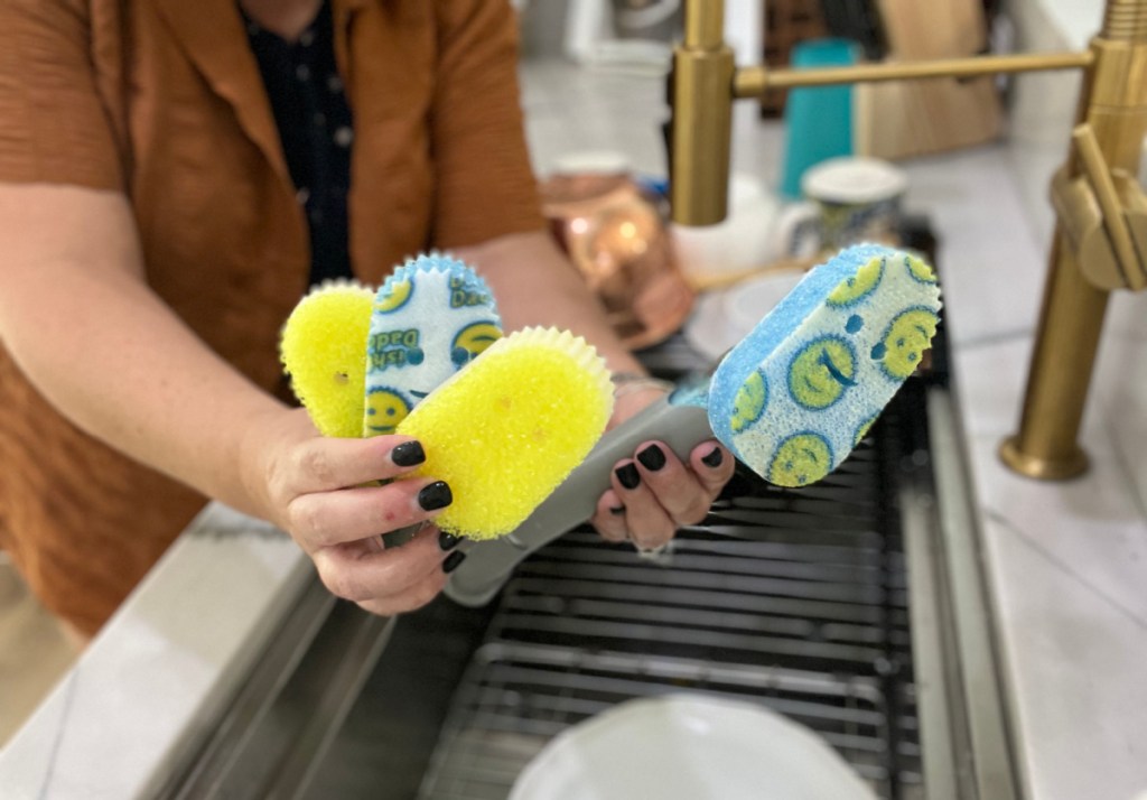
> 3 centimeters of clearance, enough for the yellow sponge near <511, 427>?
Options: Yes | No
No
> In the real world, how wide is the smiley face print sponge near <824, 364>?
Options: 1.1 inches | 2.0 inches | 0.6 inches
2.0 inches
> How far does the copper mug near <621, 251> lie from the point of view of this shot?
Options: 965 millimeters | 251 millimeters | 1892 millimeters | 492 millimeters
965 millimeters
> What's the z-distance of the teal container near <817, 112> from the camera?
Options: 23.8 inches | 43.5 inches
43.5 inches
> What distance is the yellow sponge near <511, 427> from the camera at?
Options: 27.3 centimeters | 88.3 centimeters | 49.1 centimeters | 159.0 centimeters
49.1 centimeters
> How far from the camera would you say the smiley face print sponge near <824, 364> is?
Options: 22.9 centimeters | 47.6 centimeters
47.6 centimeters
